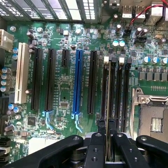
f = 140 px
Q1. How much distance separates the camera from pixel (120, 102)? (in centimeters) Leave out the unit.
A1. 19.4

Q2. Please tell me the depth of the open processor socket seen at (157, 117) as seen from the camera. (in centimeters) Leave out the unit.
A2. 18.7

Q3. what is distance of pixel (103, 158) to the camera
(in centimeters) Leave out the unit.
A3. 7.6

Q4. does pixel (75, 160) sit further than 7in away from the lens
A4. no

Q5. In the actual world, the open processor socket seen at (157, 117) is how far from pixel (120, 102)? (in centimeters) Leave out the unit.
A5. 5.7

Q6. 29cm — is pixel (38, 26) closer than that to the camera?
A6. yes

